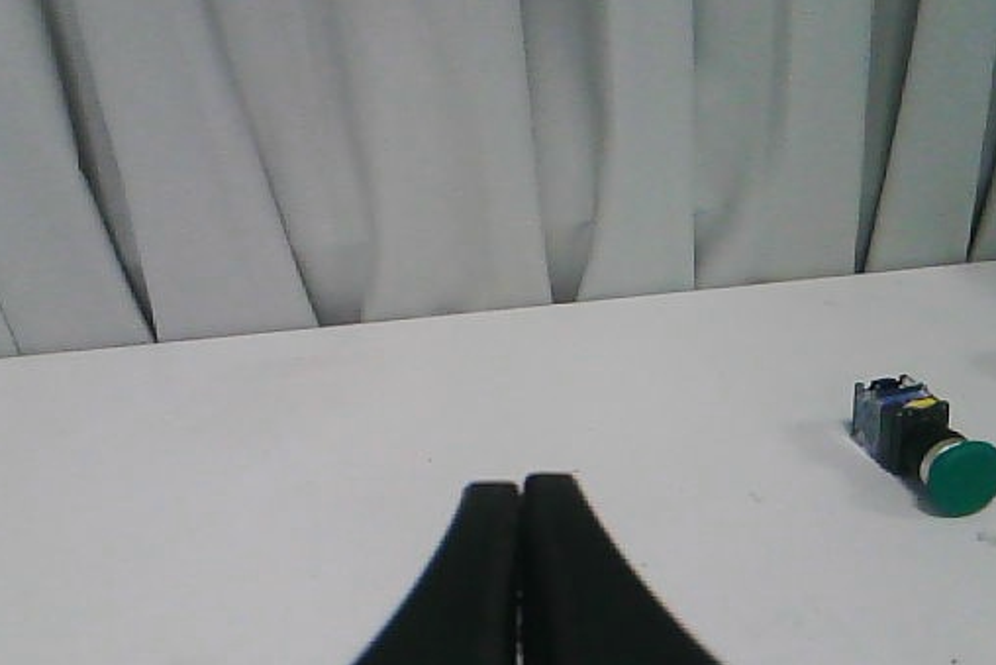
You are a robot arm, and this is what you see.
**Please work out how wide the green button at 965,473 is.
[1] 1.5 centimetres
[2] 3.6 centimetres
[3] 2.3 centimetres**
[2]

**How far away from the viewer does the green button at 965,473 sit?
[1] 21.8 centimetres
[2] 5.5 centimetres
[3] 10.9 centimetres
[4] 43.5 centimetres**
[4]

